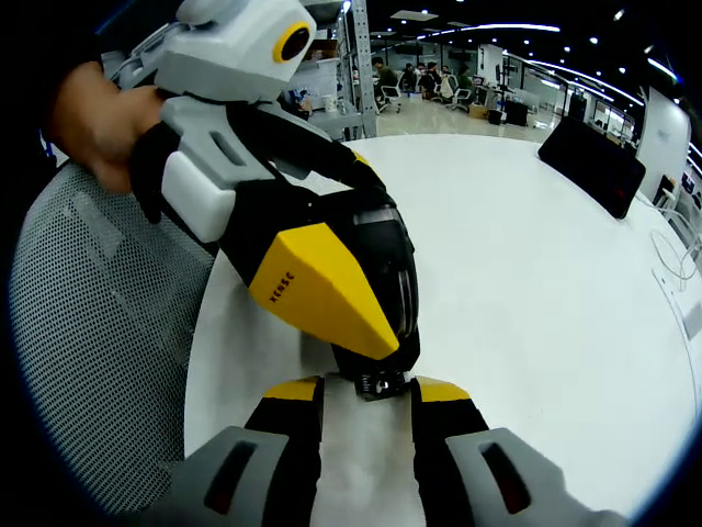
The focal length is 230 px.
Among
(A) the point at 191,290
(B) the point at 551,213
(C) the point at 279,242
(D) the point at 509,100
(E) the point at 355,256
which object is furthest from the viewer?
(D) the point at 509,100

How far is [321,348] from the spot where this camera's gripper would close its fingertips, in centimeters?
3.6

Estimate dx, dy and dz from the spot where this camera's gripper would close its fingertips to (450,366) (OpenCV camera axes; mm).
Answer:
(51, -3, 2)

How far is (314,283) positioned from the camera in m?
0.065

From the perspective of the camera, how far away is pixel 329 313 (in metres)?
0.069

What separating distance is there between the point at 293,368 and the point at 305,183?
24.6 centimetres

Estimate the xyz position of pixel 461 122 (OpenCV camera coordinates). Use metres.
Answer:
(1.623, -2.376, 2.956)

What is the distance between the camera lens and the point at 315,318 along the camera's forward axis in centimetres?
7.1

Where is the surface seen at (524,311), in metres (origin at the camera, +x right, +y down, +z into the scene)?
(0.124, 0.031, 0.142)

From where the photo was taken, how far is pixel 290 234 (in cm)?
6.3

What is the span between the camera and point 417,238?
0.667ft

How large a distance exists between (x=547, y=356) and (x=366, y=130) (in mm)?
930

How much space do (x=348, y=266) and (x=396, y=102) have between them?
4685 mm

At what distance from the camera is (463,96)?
10.683 feet

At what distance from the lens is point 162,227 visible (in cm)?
16.8

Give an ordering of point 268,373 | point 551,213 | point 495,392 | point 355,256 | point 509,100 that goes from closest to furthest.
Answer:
point 355,256 < point 495,392 < point 268,373 < point 551,213 < point 509,100

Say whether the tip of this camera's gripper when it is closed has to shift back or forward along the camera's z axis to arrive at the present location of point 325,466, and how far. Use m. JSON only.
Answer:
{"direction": "back", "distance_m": 0.032}

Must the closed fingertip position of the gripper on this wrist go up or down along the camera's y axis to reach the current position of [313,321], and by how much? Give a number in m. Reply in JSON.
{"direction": "up", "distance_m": 0.046}

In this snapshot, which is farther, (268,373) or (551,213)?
(551,213)

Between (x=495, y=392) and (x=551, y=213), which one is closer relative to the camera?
(x=495, y=392)

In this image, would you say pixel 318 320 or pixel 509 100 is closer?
pixel 318 320

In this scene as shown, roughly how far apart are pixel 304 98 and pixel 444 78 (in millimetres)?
4220

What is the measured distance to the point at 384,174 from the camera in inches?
11.50

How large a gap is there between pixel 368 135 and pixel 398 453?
966 mm

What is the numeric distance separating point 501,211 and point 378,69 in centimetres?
452.8

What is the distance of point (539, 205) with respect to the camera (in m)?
0.229

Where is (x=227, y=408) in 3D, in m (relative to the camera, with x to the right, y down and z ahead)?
(-0.088, 0.092, 0.116)
